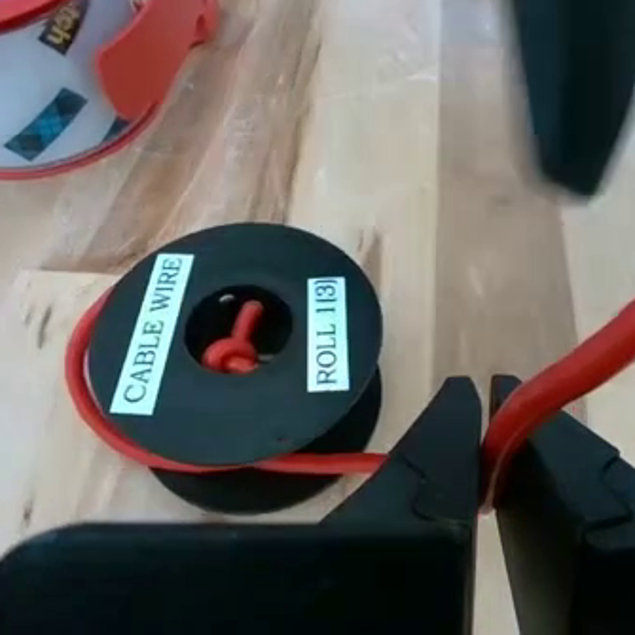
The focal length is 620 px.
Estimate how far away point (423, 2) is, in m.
0.299
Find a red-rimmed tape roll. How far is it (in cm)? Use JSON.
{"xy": [16, 50], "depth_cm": 18.4}
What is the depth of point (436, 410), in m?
0.086
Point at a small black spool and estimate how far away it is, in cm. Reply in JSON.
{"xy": [209, 419], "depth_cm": 13.1}
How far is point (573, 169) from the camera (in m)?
0.079
